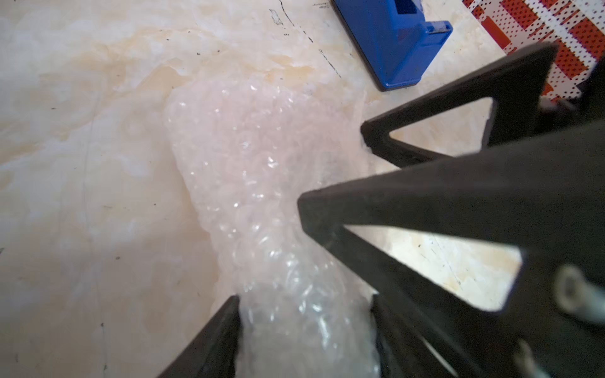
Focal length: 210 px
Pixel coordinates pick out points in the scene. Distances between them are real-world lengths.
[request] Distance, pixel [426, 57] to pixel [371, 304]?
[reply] 9.6 in
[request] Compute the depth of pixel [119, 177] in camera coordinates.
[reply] 5.8 in
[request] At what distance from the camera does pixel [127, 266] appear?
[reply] 5.3 in
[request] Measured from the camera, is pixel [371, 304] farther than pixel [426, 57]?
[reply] no
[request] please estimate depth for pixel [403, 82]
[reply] 9.8 in
